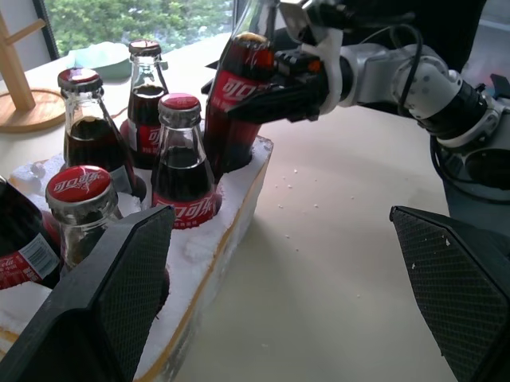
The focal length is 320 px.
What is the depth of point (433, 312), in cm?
7.8
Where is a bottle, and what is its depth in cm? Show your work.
Pixel: (92, 142)
Opposite edges: (63, 151), (116, 129)
Span in the image = sqrt((116 - 63)^2 + (151 - 129)^2) = 57 px
Actual span: about 4.4 cm
Depth = focal length * actual span / span in the image = 320 * 4.4 / 57 = 24.7 cm
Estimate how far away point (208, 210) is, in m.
0.243
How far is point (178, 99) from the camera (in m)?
0.208
